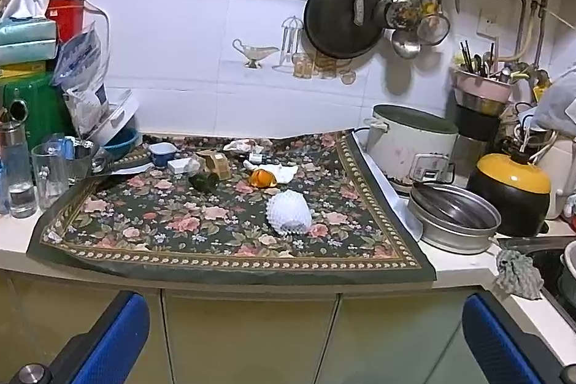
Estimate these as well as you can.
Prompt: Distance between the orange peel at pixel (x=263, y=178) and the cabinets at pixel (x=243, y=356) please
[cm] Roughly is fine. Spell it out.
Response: Forty-one centimetres.

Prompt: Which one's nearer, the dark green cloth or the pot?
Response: The dark green cloth.

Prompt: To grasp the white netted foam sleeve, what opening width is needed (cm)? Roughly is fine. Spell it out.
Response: Nine centimetres.

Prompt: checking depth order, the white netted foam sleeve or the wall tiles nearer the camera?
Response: The white netted foam sleeve.

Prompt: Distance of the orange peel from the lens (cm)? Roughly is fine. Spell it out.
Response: Eighty-eight centimetres.

